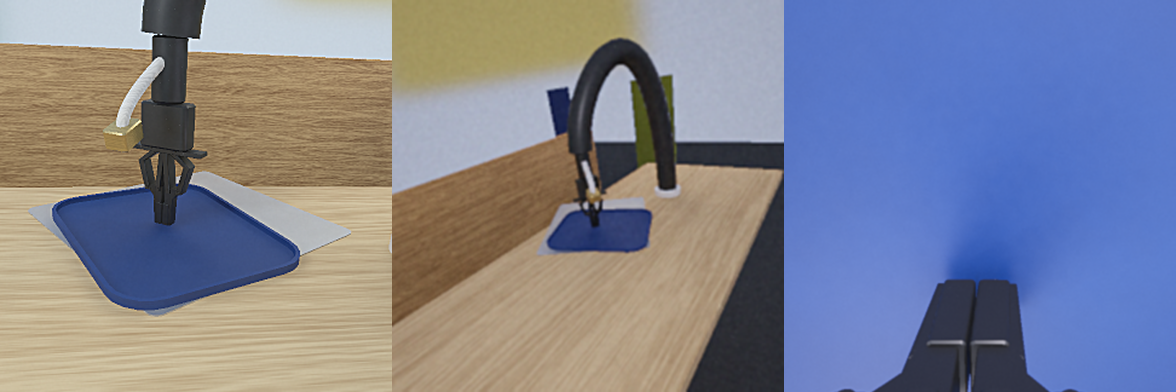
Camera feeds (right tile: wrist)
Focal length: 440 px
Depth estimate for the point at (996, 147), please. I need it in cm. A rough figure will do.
12 cm

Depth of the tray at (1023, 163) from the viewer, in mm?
126 mm

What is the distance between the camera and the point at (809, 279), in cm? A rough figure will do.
14 cm

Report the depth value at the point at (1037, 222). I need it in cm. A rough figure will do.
13 cm

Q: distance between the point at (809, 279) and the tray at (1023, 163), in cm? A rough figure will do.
8 cm

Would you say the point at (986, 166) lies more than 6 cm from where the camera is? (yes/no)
yes

